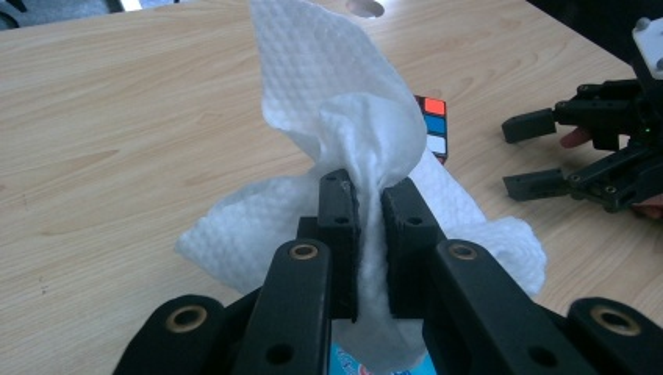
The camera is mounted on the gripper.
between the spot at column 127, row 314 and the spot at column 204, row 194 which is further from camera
That's the spot at column 204, row 194.

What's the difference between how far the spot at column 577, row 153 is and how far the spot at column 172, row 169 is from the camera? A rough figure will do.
It's 61 mm farther away.

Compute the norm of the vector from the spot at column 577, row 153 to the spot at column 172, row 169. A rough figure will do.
Around 357 mm.

